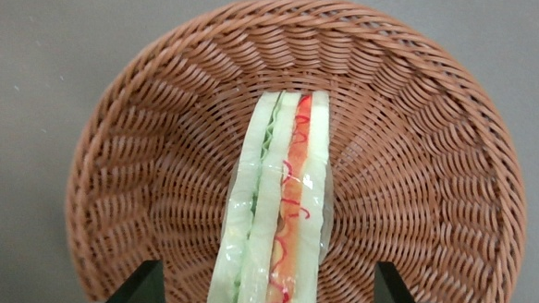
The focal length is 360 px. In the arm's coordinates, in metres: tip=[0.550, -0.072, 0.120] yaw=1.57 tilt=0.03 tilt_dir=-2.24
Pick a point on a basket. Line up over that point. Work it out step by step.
Basket: at (430, 189)
Going straight down, the gripper lands at: (273, 261)
Offset right in the image ≈ 0.107 m
Offset up in the image ≈ 0.009 m
Image right, in the arm's axes = (cos(yaw), sin(yaw)) = (cos(1.57), sin(1.57)) = (0.001, 1.000)
Image up, in the arm's axes = (-sin(yaw), cos(yaw)) = (-1.000, 0.001)
Move = offset right × image right + offset up × image up = 0.107 × (0.001, 1.000) + 0.009 × (-1.000, 0.001) = (-0.009, 0.107) m
Target = tip + move = (0.550, -0.072) + (-0.009, 0.107) = (0.541, 0.035) m
Distance to move = √((-0.009)² + 0.107²) = 0.107 m
Already lined up (within 0.02 m)? 0.107 ≥ 0.02, so no
